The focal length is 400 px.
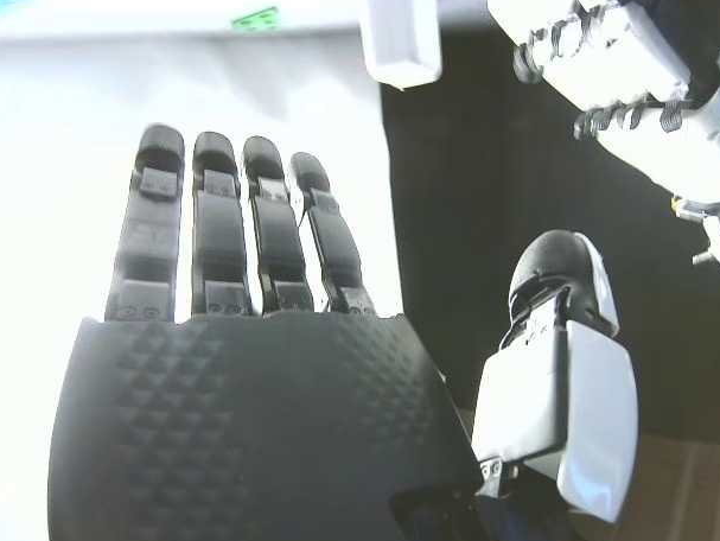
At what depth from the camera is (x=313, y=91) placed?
57.3cm

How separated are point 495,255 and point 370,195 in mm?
330

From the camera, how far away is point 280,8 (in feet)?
1.458

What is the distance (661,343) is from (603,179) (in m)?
0.395

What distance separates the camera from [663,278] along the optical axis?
78.3cm

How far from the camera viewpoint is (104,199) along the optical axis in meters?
0.418

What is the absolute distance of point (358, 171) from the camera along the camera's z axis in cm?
62.5

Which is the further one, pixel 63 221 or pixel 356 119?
pixel 356 119

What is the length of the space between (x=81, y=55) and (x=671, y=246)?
0.973 meters

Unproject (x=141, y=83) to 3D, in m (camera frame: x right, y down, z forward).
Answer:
(-0.234, -0.200, 0.437)

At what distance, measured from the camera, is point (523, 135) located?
772 mm

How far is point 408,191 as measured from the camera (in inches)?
27.79

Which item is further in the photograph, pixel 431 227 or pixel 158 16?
pixel 431 227

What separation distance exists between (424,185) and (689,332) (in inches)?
26.30

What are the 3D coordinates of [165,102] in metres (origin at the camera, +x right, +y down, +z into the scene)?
(-0.217, -0.187, 0.455)

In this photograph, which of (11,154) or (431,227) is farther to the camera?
(431,227)

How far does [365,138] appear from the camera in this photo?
0.630m

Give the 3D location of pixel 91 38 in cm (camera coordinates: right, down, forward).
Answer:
(-26.6, -23.0, 40.4)

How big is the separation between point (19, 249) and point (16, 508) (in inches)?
10.62

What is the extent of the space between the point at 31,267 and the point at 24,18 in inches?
8.56

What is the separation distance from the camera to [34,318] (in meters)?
0.384
